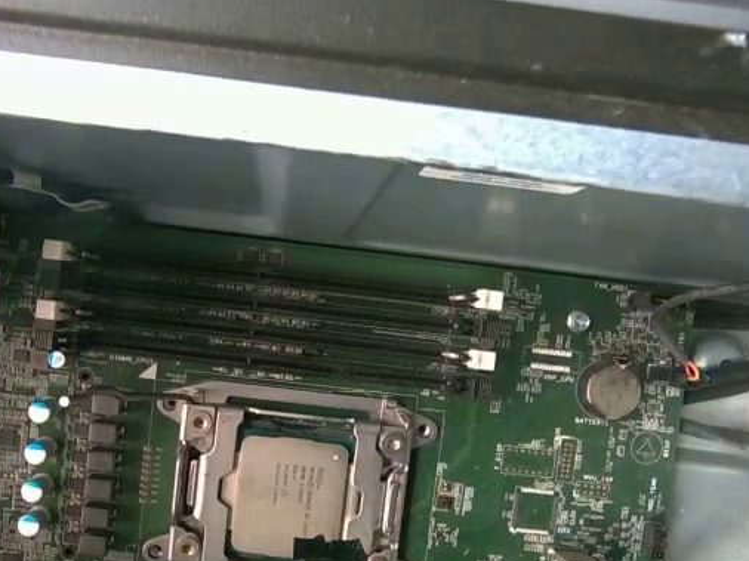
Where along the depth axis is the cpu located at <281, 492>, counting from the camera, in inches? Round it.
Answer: That's 8in.
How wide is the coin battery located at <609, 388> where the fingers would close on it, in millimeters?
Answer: Just about 21mm.
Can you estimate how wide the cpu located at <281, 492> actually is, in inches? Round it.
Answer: I'd put it at 2in.
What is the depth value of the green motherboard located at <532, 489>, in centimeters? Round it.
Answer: Its depth is about 22cm.
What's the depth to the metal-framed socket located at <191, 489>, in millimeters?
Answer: 214mm, roughly.
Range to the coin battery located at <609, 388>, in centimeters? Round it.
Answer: About 21cm.
